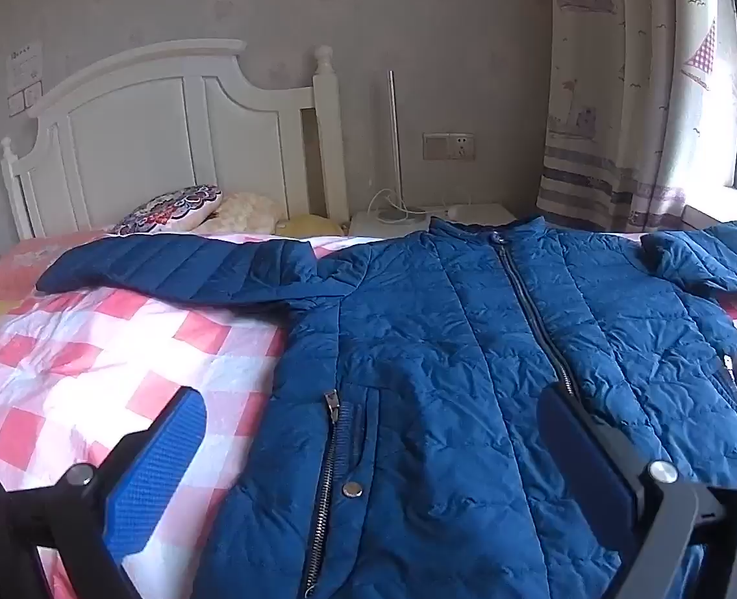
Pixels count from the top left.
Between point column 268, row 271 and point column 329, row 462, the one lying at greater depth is point column 268, row 271.
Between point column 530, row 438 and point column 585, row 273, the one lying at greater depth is point column 585, row 273.
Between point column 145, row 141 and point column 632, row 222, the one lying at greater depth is point column 145, row 141.
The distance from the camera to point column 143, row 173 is 122.5 cm.
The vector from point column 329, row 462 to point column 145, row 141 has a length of 135.2 cm.
